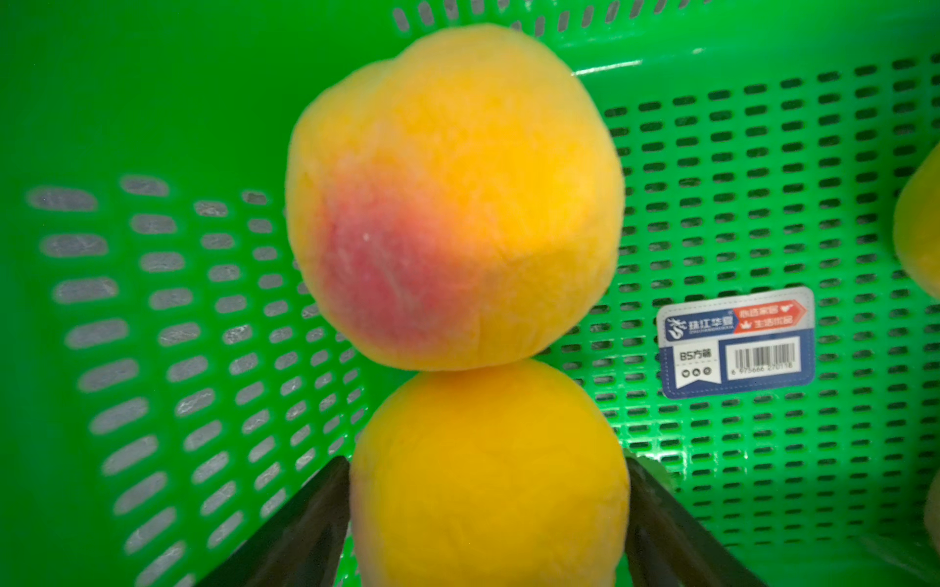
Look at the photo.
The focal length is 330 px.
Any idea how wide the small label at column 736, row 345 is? The breadth of the small label at column 736, row 345 is about 3.4 centimeters.
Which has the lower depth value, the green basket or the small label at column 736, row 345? The nearer to the camera, of the green basket and the small label at column 736, row 345, is the green basket.
